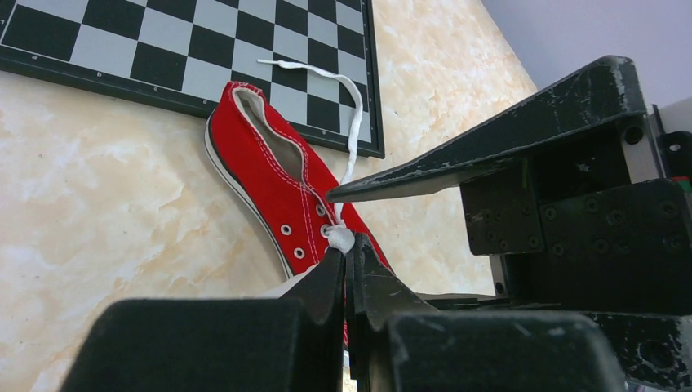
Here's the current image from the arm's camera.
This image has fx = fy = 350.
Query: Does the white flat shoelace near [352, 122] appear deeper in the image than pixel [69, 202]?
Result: yes
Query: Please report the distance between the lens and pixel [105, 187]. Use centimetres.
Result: around 24.5 centimetres
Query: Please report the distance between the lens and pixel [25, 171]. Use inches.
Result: around 8.9 inches
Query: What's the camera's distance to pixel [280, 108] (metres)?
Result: around 0.318 metres
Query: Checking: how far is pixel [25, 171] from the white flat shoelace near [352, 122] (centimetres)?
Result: around 25.4 centimetres
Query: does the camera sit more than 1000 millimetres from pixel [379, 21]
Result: no
